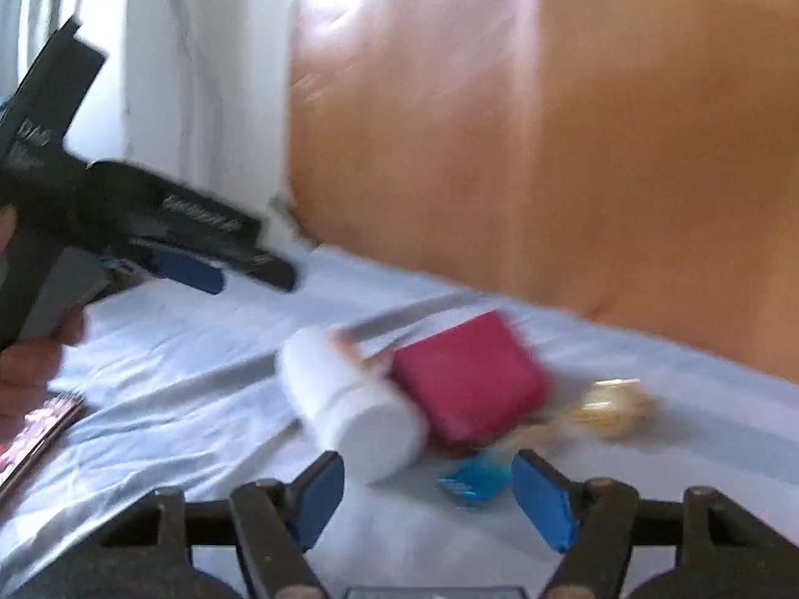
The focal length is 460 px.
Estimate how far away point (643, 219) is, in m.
0.372
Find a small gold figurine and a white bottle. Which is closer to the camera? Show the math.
Small gold figurine: pixel (612, 401), depth: about 24.9 cm
White bottle: pixel (355, 407), depth: about 20.6 cm
Depths: 20.6 < 24.9
Answer: white bottle
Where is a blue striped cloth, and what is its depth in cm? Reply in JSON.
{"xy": [189, 361], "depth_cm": 32.3}
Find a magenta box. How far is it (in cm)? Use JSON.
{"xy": [473, 383], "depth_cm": 25.7}
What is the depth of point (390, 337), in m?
0.371
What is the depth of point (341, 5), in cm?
41.5
